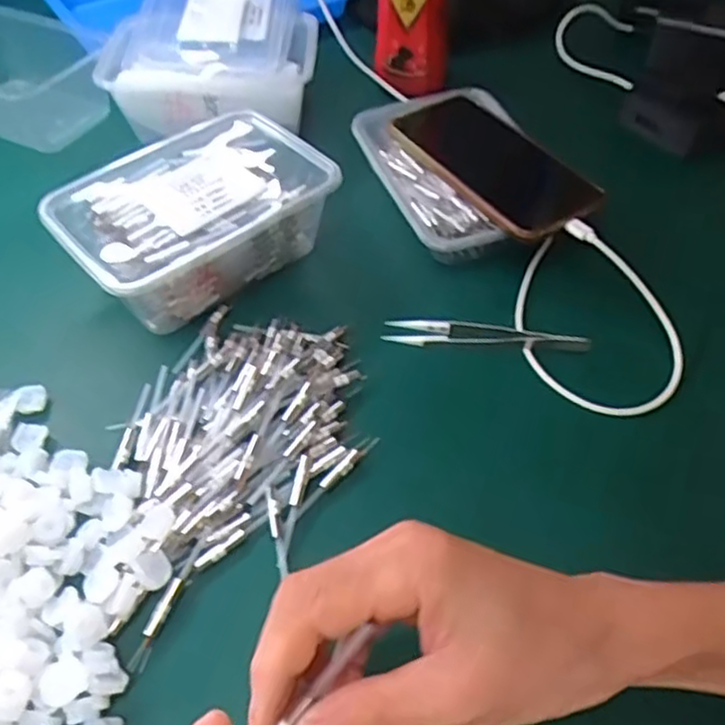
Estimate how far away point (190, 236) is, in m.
0.449
